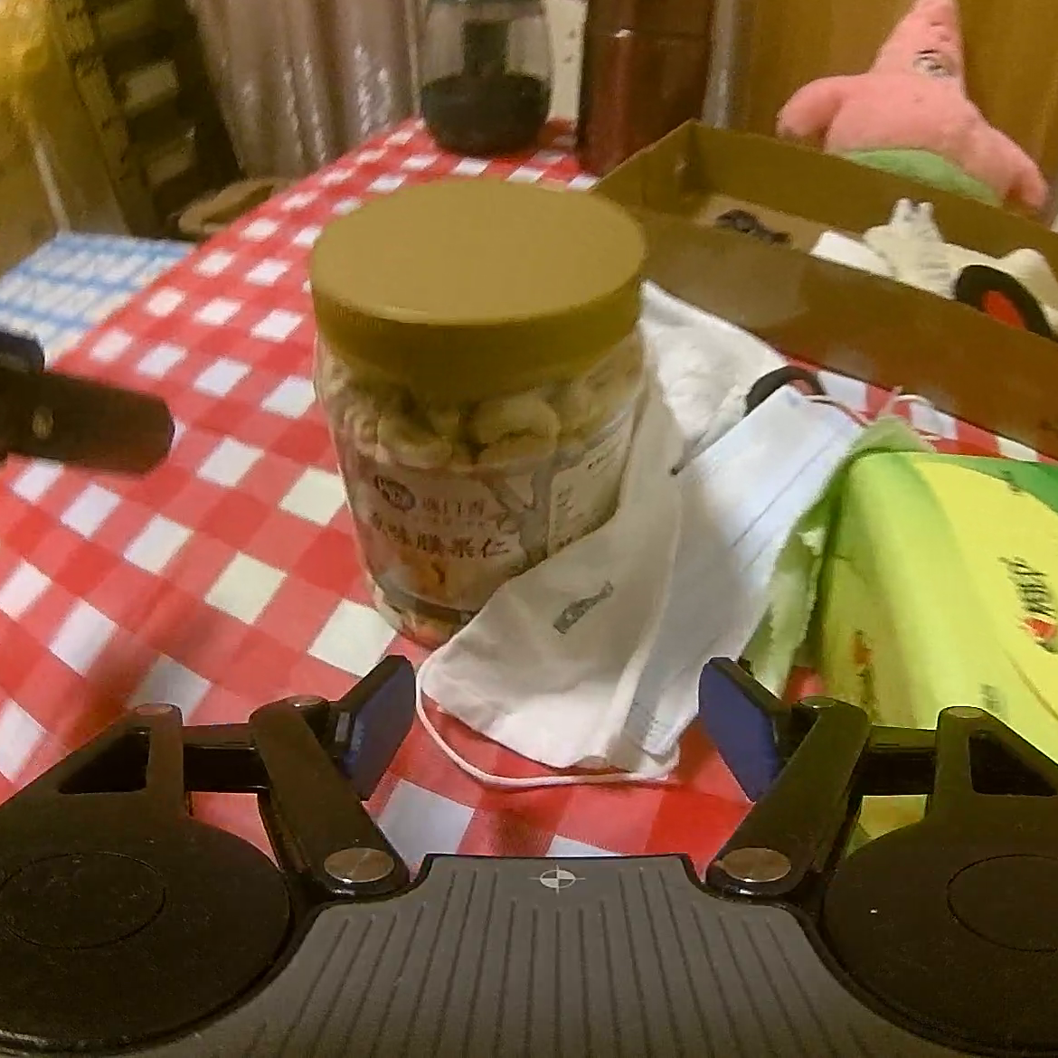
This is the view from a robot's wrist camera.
A grasp on the nut jar seen at <479, 349> requires a jaw opening of about 87 millimetres.
Relative to the camera, the nut jar seen at <479, 349> sits at a depth of 147 millimetres.
Measured in 3D, the distance from the white face mask seen at <580, 664> to the nut jar seen at <479, 349> is 115 millimetres.
Out of the green tissue pack seen at <977, 582> and the white face mask seen at <580, 664>, closest to the camera is the green tissue pack.
